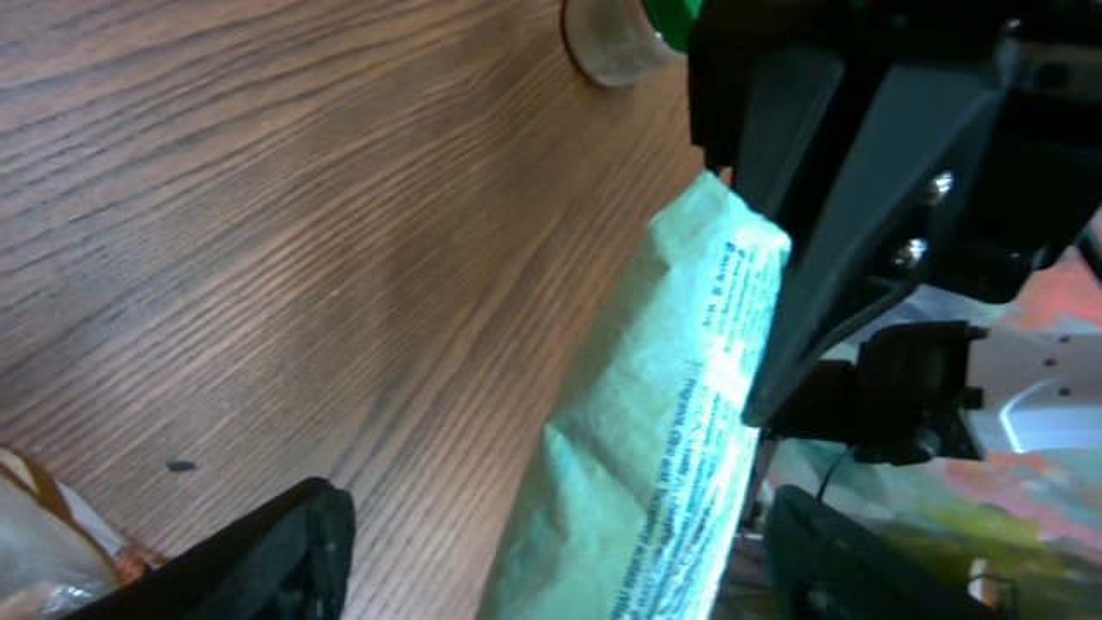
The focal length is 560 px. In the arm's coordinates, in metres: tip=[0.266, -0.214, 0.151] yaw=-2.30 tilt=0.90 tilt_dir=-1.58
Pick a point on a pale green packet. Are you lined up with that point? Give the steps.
Pale green packet: at (613, 548)
Going straight down, the gripper lands at: (547, 509)
Offset right in the image ~ -0.002 m
Offset up in the image ~ -0.002 m
Image right, in the arm's axes = (cos(yaw), sin(yaw)) = (cos(-2.30), sin(-2.30)) = (-0.666, -0.746)
Image up, in the arm's axes = (-sin(yaw), cos(yaw)) = (0.746, -0.666)
Move = offset right * image right + offset up * image up = -0.002 * (-0.666, -0.746) + (-0.002) * (0.746, -0.666) = (0.000, 0.003) m
Goal = tip + move = (0.266, -0.214) + (0.000, 0.003) = (0.266, -0.211) m
Distance to move = sqrt(0.000**2 + 0.003**2) = 0.003 m
Lined up (within 0.02 m)? 0.003 < 0.02, so yes
